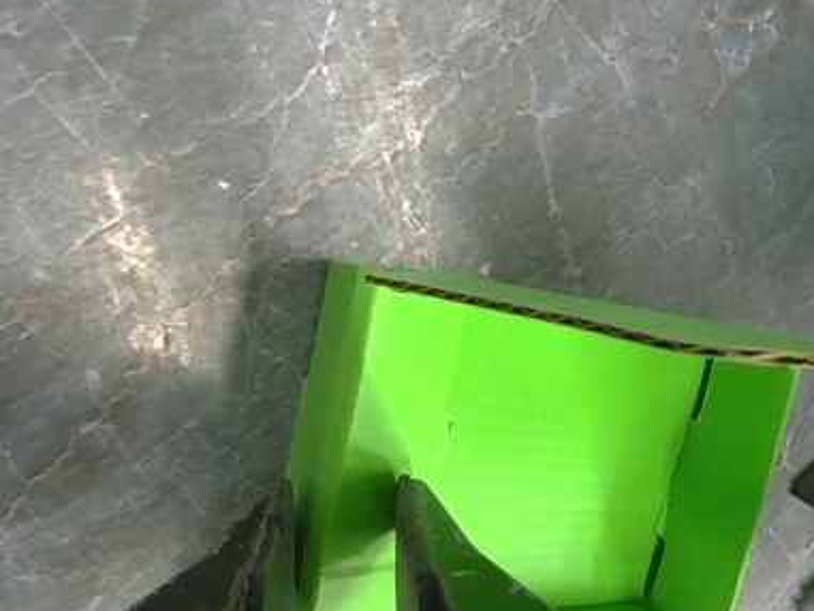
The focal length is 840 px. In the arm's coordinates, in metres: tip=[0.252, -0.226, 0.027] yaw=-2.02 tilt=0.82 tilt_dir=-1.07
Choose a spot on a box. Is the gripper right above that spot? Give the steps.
Box: pixel (595, 439)
Spot straight below the gripper: (341, 502)
Gap right in the picture ≈ 0.084 m
Gap up in the picture ≈ -0.006 m, ignoring height (the point only appears above the landing spot because of the viewpoint)
Picture right, in the arm's axes = (cos(yaw), sin(yaw)) = (cos(-2.02), sin(-2.02)) = (-0.434, -0.901)
Picture up, in the arm's axes = (-sin(yaw), cos(yaw)) = (0.901, -0.434)
Move = gap right · picture right + gap up · picture up = 0.084 · (-0.434, -0.901) + (-0.006) · (0.901, -0.434) = (-0.042, -0.073) m
Target = tip + move = (0.252, -0.226) + (-0.042, -0.073) = (0.210, -0.299) m
Distance to move = √((-0.042)² + (-0.073)²) = 0.084 m
Lined up (within 0.02 m)? 0.084 ≥ 0.02, so no
